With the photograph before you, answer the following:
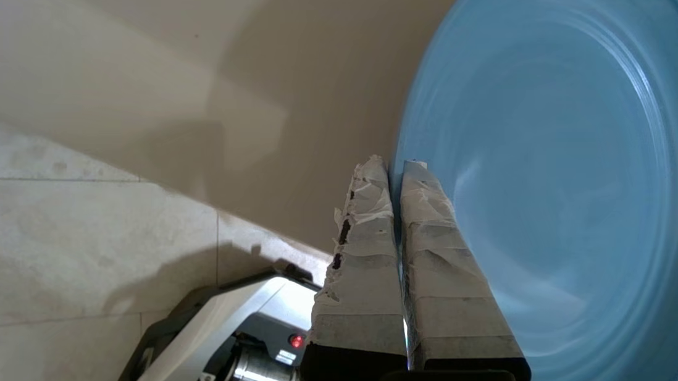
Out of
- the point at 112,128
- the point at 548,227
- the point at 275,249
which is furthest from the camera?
the point at 275,249

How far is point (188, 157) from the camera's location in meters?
0.17

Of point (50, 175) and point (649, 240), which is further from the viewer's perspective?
point (50, 175)

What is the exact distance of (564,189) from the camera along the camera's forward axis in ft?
0.61

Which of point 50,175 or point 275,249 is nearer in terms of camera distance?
point 50,175

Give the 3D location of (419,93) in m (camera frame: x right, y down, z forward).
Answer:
(0.029, -0.035, 0.145)

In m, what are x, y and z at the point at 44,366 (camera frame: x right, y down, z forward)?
(-0.707, 0.424, 0.984)

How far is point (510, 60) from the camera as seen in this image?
17.2 centimetres

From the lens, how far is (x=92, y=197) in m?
0.97

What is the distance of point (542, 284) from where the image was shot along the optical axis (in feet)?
0.60

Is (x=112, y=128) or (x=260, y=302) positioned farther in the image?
(x=260, y=302)

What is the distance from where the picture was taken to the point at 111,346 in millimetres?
1026

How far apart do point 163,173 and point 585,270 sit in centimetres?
19.8

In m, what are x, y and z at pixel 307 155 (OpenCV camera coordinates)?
(-0.014, -0.016, 0.189)

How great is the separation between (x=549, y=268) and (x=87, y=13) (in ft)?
0.72

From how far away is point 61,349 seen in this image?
991 millimetres

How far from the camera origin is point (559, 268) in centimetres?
18.6

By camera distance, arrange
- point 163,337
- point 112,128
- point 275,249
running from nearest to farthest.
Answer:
point 112,128 → point 163,337 → point 275,249

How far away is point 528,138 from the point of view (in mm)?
180

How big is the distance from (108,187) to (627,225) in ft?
3.46

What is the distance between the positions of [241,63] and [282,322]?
81.5 cm

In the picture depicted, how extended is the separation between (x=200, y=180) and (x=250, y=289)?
750 millimetres

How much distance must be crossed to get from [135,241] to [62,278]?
0.575 ft
